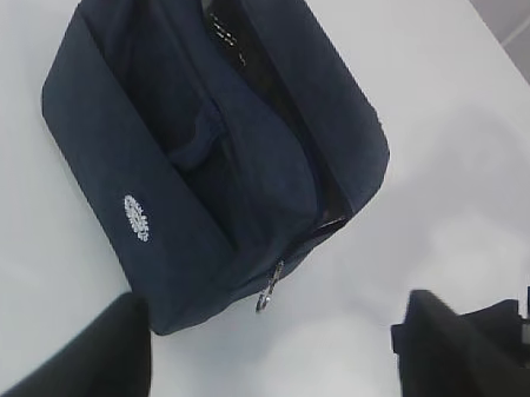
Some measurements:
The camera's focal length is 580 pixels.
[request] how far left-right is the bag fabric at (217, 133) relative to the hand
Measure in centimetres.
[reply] 3 left
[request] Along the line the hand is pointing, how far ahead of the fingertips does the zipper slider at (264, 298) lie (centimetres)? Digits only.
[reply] 27
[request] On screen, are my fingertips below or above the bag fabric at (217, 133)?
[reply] below
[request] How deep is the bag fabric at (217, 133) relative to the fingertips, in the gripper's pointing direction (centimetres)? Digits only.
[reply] 19
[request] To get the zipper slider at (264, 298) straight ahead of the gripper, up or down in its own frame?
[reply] down
